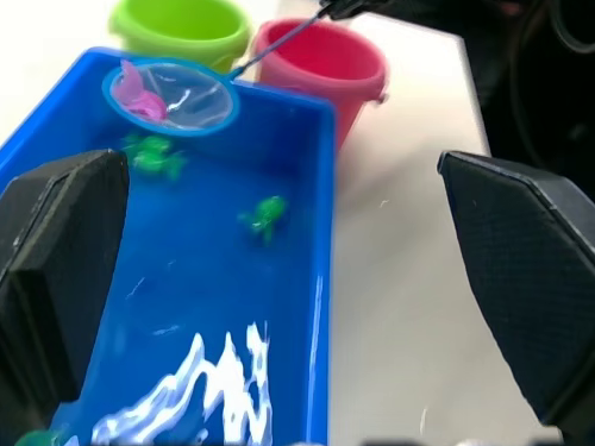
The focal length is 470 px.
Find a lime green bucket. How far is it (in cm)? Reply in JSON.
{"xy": [193, 24], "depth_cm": 41.8}
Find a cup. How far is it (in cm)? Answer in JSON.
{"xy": [327, 62], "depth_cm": 41.1}
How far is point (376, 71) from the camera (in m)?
0.363
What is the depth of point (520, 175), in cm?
7.4
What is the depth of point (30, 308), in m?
0.060
